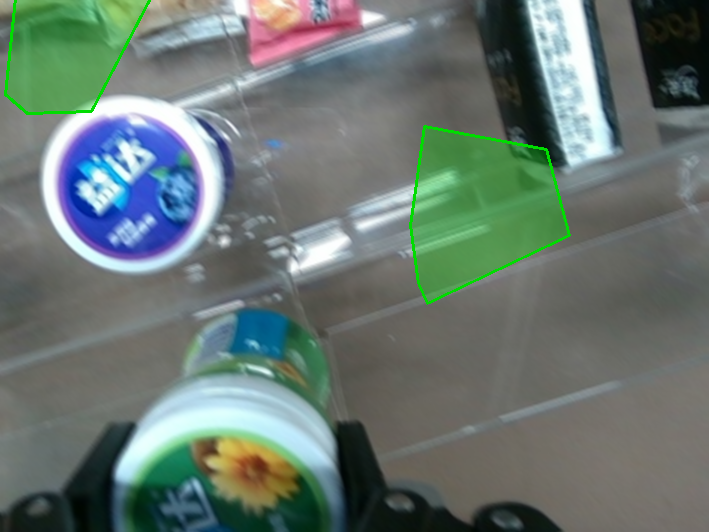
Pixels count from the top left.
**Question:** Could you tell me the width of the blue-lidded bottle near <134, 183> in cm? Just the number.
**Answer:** 5.6

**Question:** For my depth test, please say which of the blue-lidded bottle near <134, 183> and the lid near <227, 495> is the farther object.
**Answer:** blue-lidded bottle

